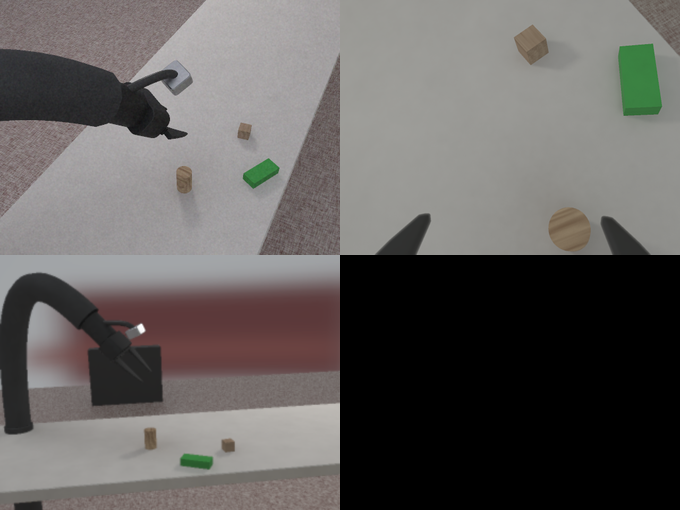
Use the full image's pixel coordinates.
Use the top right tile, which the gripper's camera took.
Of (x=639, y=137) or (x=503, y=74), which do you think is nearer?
(x=639, y=137)

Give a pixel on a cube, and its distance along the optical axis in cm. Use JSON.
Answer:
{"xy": [531, 44], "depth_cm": 34.8}

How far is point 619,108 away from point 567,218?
0.14 metres

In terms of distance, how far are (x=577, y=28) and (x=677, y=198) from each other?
0.22 metres

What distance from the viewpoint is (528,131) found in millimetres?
338

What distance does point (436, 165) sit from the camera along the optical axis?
13.74 inches

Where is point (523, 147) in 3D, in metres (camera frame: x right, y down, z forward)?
(0.015, 0.022, 0.333)

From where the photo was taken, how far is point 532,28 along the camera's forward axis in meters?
0.36

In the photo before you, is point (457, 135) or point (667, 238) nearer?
point (667, 238)

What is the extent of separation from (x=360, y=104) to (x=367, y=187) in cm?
11.3

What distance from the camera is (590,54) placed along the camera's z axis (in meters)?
0.36

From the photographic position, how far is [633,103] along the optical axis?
0.992ft

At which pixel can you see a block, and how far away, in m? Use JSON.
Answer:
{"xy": [639, 80], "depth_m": 0.310}

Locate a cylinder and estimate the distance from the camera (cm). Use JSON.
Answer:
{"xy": [569, 229], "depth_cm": 24.1}

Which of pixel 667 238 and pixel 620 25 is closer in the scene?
pixel 667 238

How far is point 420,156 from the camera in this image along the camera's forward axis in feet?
1.17

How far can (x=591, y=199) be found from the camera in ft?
0.97

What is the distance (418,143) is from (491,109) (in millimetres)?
94

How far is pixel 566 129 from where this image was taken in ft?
1.08

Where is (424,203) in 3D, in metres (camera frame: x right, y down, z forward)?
(-0.093, 0.082, 0.335)
